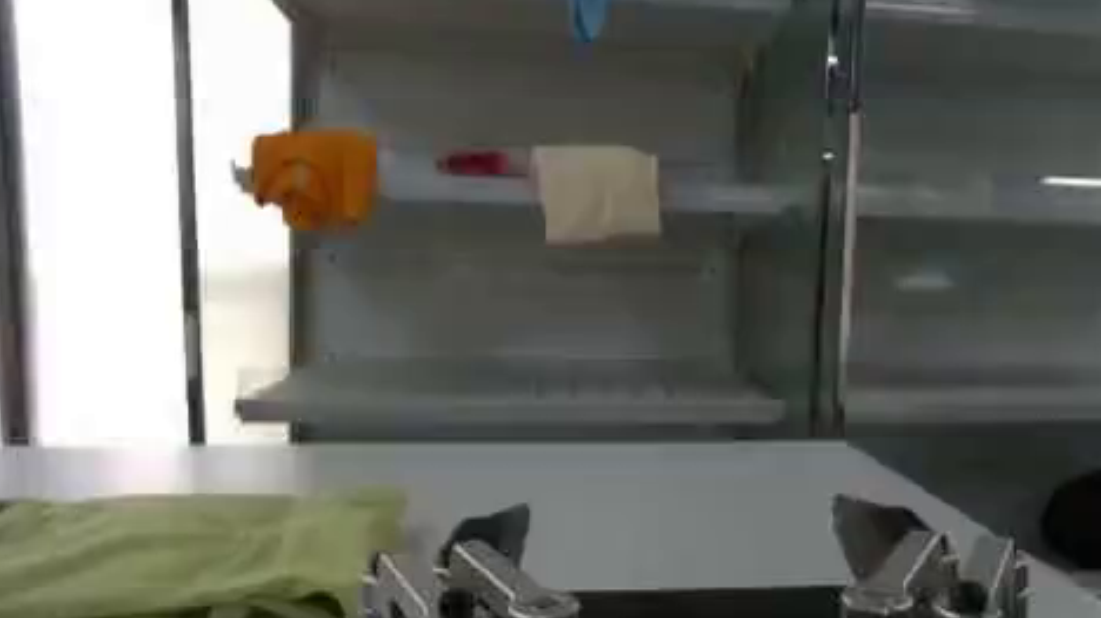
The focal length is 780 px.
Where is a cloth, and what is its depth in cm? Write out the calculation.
Location: (598, 182)
Edges: (538, 196), (658, 190)
Size in the image = √((658 - 538)² + (196 - 190)²) = 120 px
True size ≈ 19.5 cm
Distance = focal length · true size / size in the image = 780 · 19.5 / 120 = 126.8 cm
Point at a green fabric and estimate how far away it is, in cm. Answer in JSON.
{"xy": [132, 569], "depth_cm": 39.7}
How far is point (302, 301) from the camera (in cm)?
157.0
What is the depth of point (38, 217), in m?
1.702
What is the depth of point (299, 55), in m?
1.538
